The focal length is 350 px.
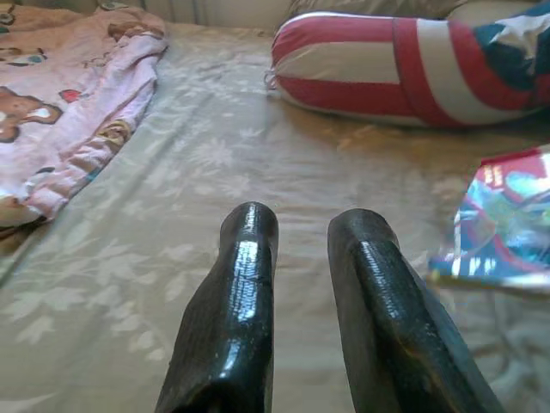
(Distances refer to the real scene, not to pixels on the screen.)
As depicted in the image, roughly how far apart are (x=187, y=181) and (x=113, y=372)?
30.5 cm

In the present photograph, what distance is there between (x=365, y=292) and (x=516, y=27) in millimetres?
826

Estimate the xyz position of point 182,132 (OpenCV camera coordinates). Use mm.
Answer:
(-180, -143, 671)

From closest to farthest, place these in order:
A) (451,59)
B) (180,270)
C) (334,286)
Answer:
(334,286), (180,270), (451,59)

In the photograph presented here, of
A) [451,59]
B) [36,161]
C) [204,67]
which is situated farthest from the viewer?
[204,67]

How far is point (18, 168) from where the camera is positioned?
0.507m

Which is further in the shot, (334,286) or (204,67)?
(204,67)

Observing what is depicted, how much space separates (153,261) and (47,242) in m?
0.137

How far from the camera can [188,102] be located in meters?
0.774

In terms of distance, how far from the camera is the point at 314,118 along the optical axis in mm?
755

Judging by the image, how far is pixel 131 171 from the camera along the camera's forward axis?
559 mm

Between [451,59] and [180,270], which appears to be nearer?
[180,270]

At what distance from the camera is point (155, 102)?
754 millimetres

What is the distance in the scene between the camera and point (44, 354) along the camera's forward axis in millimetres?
326

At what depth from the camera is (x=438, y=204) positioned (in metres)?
0.548

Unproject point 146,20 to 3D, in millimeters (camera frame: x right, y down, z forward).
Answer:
(-419, -608, 1121)

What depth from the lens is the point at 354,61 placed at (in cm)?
65.9

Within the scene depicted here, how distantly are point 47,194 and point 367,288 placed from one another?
0.514 meters

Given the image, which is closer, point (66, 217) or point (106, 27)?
point (66, 217)

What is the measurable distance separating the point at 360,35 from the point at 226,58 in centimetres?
50.9

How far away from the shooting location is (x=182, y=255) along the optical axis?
0.434 meters

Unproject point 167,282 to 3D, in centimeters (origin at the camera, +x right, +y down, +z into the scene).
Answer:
(-12.5, 8.7, 40.0)

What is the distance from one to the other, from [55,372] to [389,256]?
360mm
